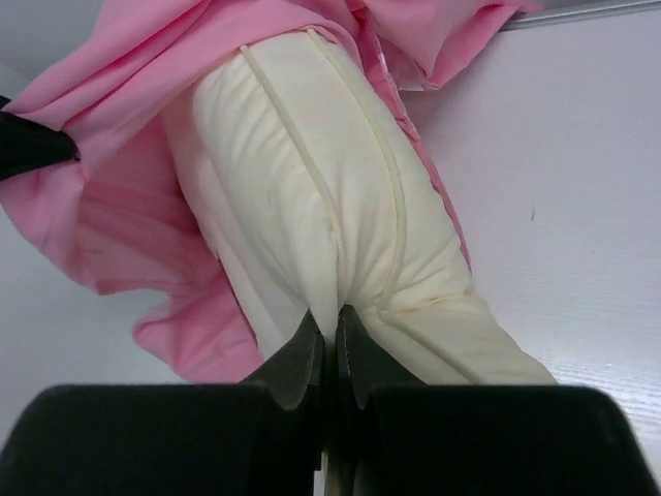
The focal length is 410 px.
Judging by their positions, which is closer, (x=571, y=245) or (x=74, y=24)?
(x=571, y=245)

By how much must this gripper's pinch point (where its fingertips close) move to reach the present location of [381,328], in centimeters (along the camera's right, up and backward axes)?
(1.9, -0.6, -0.3)

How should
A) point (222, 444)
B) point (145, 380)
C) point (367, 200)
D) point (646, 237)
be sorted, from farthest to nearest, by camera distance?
point (145, 380) > point (646, 237) > point (367, 200) > point (222, 444)

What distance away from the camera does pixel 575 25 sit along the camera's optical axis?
0.410 metres

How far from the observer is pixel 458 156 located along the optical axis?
408 mm

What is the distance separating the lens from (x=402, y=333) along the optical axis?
0.496 ft

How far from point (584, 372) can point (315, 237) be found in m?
0.281

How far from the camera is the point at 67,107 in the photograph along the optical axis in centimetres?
19.3

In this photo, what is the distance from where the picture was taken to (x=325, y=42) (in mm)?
182

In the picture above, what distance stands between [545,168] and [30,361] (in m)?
0.656

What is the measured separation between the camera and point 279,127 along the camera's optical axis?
0.165 metres

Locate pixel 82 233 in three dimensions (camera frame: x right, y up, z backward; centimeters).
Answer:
(-15.4, 1.1, -24.4)

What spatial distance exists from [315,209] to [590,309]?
0.284 metres

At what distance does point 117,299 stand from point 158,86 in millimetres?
393

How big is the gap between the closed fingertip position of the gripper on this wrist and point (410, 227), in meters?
0.047

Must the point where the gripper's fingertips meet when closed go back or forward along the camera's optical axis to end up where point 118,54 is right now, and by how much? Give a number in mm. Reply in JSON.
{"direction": "forward", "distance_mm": 39}

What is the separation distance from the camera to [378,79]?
11.27 inches

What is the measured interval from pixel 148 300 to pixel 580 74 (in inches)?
20.73

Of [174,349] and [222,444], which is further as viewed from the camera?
[174,349]

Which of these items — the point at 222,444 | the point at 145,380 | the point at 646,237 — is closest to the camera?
the point at 222,444

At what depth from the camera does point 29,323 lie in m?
0.552

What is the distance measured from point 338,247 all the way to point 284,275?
3.0 centimetres

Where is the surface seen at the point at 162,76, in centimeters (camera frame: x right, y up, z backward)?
(-8.1, 8.2, -19.0)

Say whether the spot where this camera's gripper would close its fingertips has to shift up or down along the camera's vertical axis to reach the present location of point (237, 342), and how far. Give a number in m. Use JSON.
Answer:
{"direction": "down", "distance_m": 0.060}

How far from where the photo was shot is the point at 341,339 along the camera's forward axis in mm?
108

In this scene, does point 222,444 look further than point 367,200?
No

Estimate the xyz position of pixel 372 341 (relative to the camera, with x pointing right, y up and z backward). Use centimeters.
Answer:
(1.0, -2.4, -10.6)
